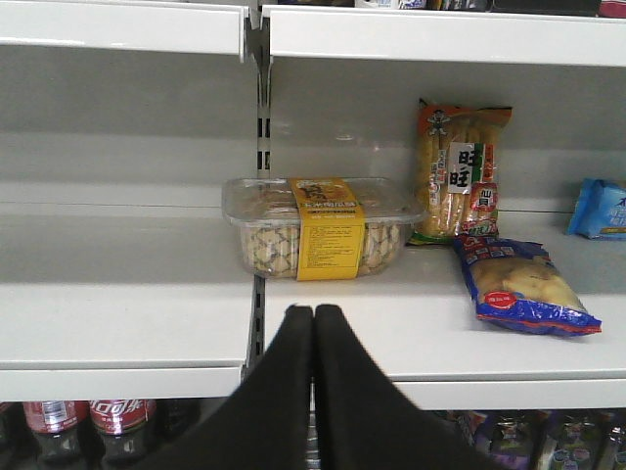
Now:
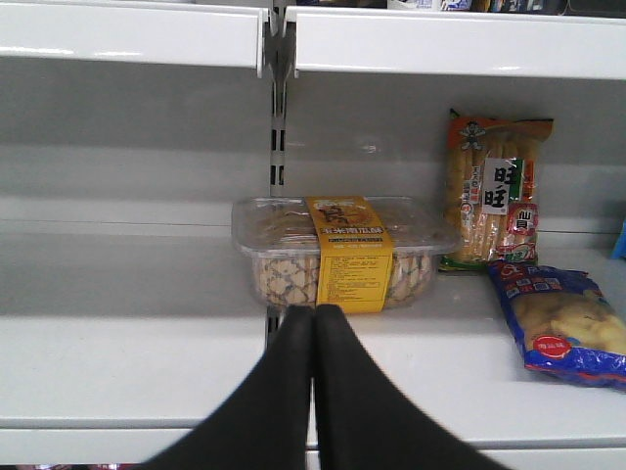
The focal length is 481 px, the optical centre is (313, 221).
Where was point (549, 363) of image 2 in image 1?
[496, 313]
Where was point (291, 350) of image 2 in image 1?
on the gripper
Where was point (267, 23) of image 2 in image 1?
[247, 19]
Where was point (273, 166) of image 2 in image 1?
[259, 152]
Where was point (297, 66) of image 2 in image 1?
[272, 52]
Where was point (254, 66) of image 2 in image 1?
[237, 53]
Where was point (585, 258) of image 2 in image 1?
[543, 233]
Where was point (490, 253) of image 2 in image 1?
[455, 228]
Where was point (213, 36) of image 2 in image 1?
[205, 29]
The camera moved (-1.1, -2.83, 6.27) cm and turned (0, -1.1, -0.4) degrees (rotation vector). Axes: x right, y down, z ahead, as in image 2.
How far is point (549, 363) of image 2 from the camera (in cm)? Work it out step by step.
Same point in image 1: (496, 313)
Lens distortion: small
With the camera's turn undone = (496, 313) rotated by (0, 1.1, 0.4) degrees = (506, 315)
Shift in y = 315 - 363 = -48 px
Pixels from centre = 315 - 221 = 94 px
Depth = (focal length · move down - pixels from centre · move ahead) / shift = (481 · (-2.83) - 94 · 6.27) / (-48) = (-1361.23 - 589.38) / (-48) = -1950.61 / (-48) = 40.6 cm
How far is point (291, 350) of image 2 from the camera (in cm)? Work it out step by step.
Same point in image 1: it moves with the camera, so can't triangulate
Depth ≈ 9.2 cm
